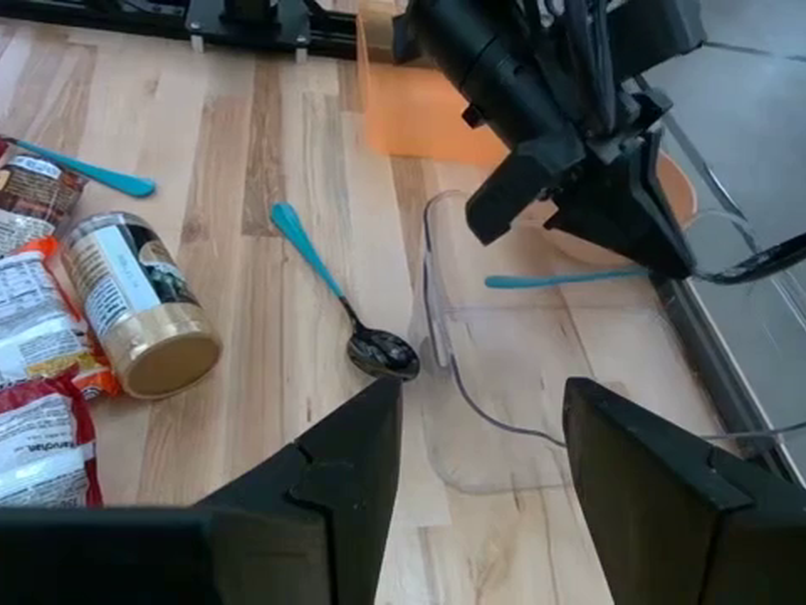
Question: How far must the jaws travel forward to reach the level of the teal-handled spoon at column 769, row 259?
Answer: ~15.7 centimetres

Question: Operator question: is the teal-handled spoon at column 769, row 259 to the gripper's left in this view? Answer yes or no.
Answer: no

